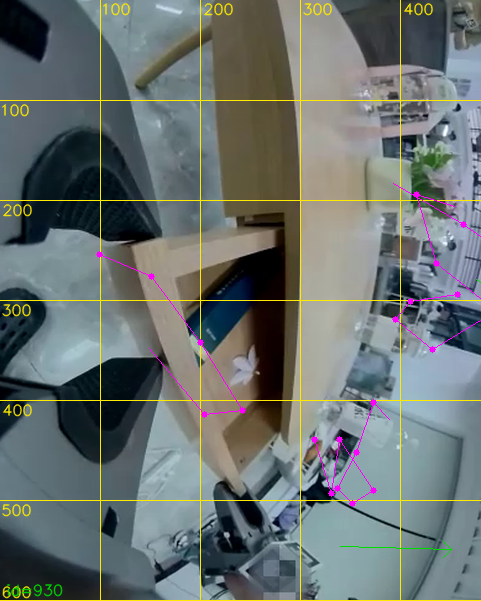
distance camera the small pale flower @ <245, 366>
27 cm
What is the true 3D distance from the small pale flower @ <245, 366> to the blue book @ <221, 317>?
16 cm
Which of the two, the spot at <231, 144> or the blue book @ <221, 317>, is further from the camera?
the spot at <231, 144>
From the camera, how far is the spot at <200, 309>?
14 cm
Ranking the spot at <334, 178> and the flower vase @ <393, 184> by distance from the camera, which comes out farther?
the flower vase @ <393, 184>
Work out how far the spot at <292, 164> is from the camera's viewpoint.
12 cm
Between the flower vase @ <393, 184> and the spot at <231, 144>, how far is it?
26 cm
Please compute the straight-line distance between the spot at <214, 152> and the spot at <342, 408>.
79 cm
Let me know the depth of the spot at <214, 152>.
51 cm
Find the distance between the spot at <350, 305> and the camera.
31 cm
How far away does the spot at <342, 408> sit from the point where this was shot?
34 cm
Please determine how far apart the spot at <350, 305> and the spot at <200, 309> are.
29 cm
